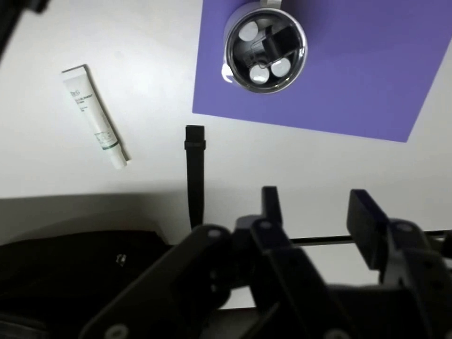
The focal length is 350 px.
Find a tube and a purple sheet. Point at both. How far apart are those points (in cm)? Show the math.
Tube: pixel (76, 80), depth ≈ 43.7 cm
Purple sheet: pixel (377, 39), depth ≈ 45.3 cm
Gap across the image ≈ 39.1 cm
Depth gap = 45.3 − 43.7 = 1.6 cm
Distance = √(gap across the image² + depth gap²) = √(39.1² + 1.6²) = 39.1 cm
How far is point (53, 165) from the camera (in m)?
0.501
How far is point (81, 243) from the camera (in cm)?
50.7
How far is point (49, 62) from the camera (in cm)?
43.1
